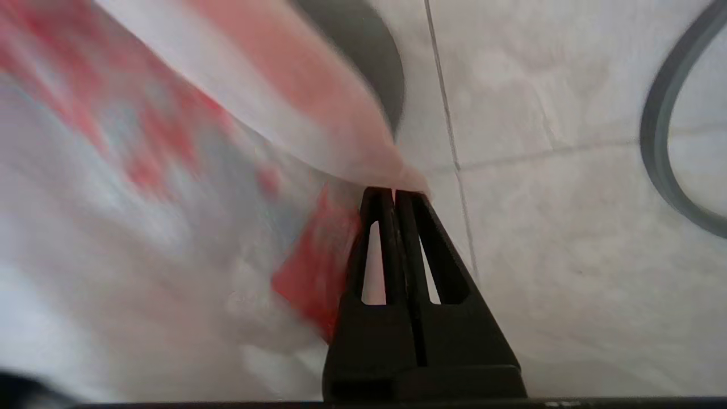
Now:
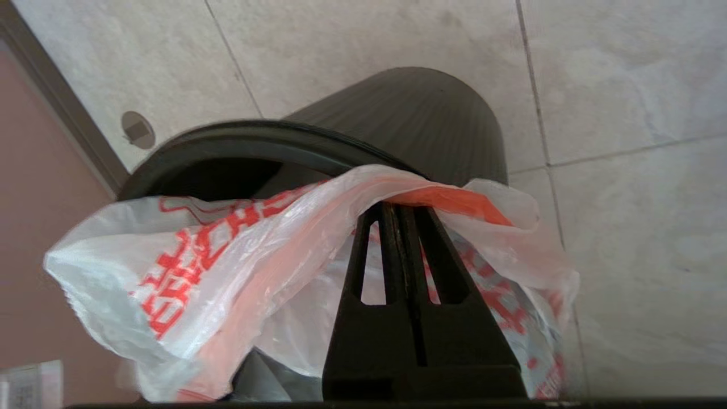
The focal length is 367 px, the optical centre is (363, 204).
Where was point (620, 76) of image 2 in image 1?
[522, 80]
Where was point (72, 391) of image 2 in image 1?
out of view
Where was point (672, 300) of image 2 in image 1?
[569, 302]
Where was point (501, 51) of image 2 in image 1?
[410, 45]
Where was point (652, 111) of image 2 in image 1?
[551, 116]
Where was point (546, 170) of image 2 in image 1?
[454, 171]
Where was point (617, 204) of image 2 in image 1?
[521, 208]
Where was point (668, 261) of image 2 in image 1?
[565, 265]
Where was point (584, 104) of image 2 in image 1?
[489, 105]
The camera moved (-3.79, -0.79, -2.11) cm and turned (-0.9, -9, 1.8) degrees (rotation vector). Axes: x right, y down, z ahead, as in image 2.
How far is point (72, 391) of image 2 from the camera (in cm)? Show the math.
Match in image 1: out of view, so can't triangulate
Depth by eye ≈ 50.2 cm
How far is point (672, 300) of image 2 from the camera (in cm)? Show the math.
Match in image 1: (569, 302)
Lens distortion: too large to triangulate
Depth by eye ≈ 39.0 cm
